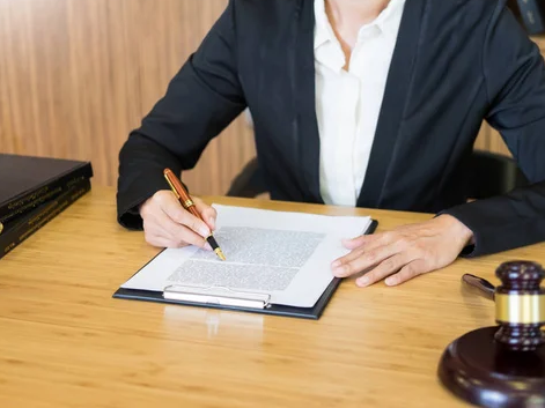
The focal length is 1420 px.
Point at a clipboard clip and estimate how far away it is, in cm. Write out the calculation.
Location: (216, 296)
Edges: (162, 291), (270, 302)
Apparent size = sqrt((270 - 162)^2 + (302 - 291)^2) = 109 px
Real size: about 12.1 cm
Depth = focal length * real size / apparent size = 1420 * 12.1 / 109 = 157.6 cm
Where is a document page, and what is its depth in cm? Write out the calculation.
Location: (258, 256)
Edges: (122, 286), (367, 228)
Apparent size = sqrt((367 - 122)^2 + (286 - 228)^2) = 252 px
Real size: about 30.5 cm
Depth = focal length * real size / apparent size = 1420 * 30.5 / 252 = 171.9 cm
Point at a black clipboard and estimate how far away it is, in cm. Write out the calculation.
Location: (249, 297)
Edges: (115, 297), (332, 295)
Apparent size = sqrt((332 - 115)^2 + (297 - 295)^2) = 217 px
Real size: about 24.1 cm
Depth = focal length * real size / apparent size = 1420 * 24.1 / 217 = 157.7 cm
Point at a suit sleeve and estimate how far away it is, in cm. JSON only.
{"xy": [182, 119], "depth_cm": 209.3}
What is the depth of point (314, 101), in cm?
203.9
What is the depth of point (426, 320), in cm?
155.4
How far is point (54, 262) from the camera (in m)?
1.738
